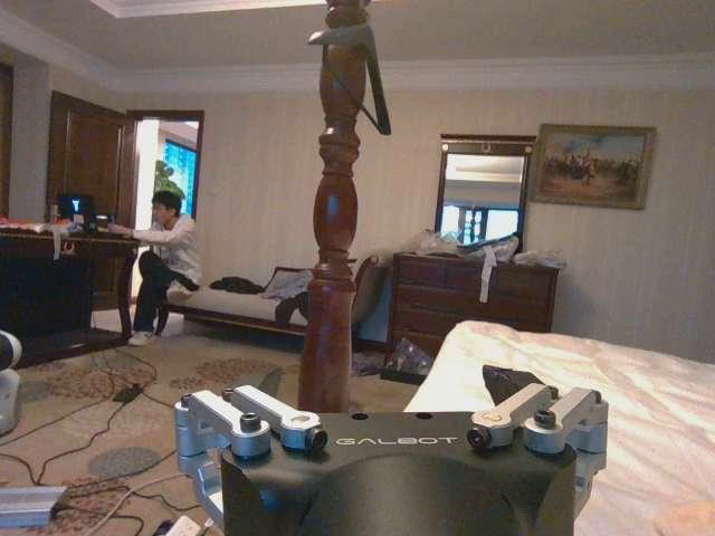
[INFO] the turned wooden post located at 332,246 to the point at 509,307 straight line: 2.67 m
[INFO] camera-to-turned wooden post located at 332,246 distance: 0.79 m
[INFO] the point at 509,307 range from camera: 3.18 m
